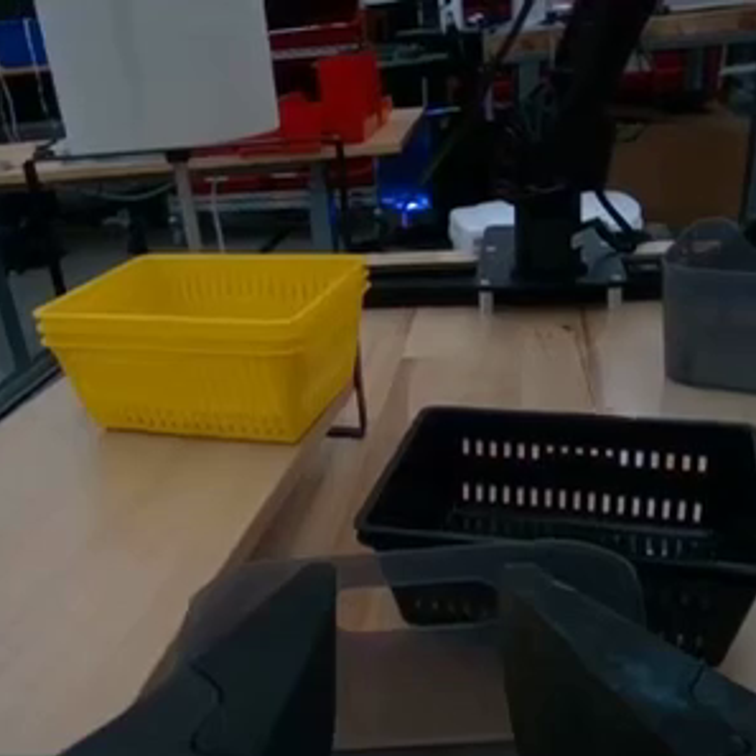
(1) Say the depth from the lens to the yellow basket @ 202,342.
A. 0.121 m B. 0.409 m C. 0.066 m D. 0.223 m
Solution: B.
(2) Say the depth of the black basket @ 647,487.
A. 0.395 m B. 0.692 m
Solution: A.
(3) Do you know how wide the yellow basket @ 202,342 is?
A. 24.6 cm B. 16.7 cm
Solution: B.
